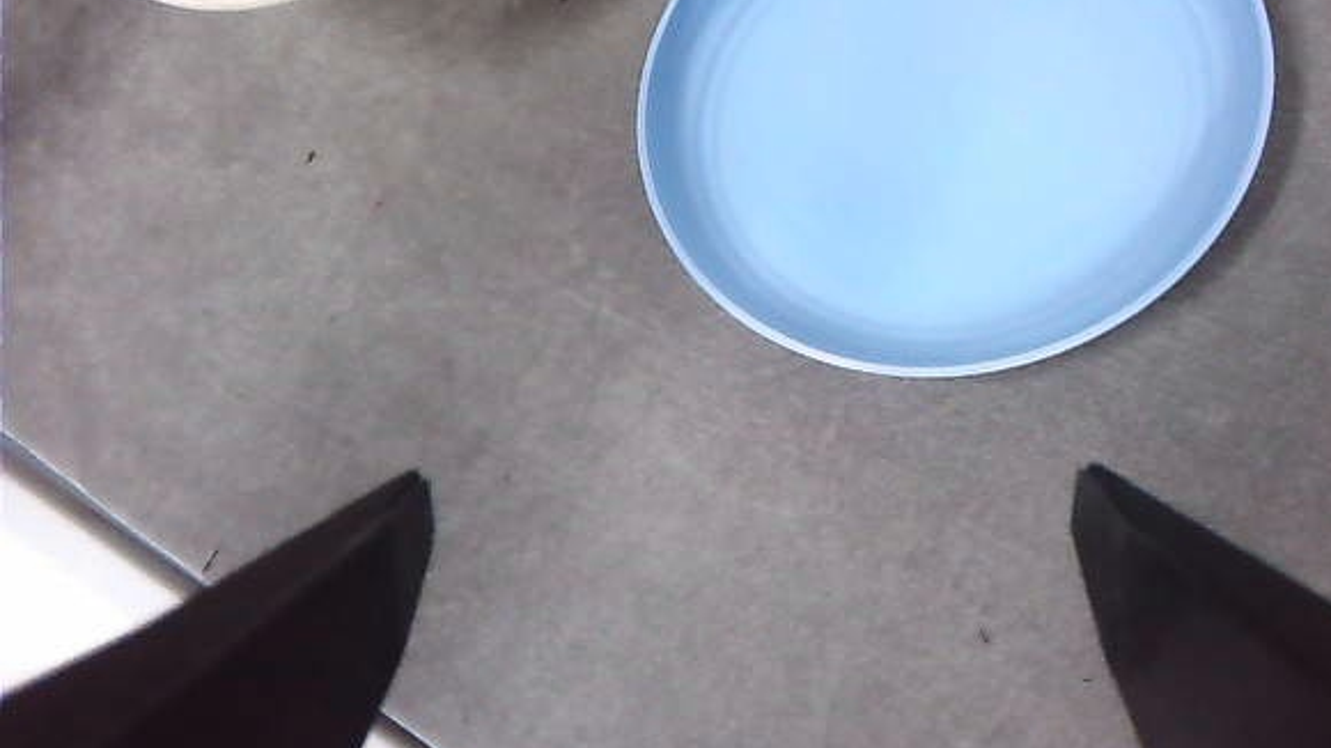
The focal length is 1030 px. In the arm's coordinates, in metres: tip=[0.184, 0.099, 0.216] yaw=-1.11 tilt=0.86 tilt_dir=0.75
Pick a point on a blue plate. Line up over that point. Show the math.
Blue plate: pixel (960, 79)
Going straight down, the gripper lands at: (968, 648)
Gap right in the picture ≈ 0.015 m
Gap up in the picture ≈ 0.180 m
Picture right, in the arm's axes = (cos(yaw), sin(yaw)) = (cos(-1.11), sin(-1.11)) = (0.445, -0.896)
Picture up, in the arm's axes = (-sin(yaw), cos(yaw)) = (0.896, 0.445)
Move = gap right * picture right + gap up * picture up = 0.015 * (0.445, -0.896) + 0.180 * (0.896, 0.445) = (0.168, 0.067) m
Target = tip + move = (0.184, 0.099) + (0.168, 0.067) = (0.352, 0.166) m
Distance to move = sqrt(0.168^2 + 0.067^2) = 0.181 m
Already lined up (within 0.02 m)? 0.181 >= 0.02, so no
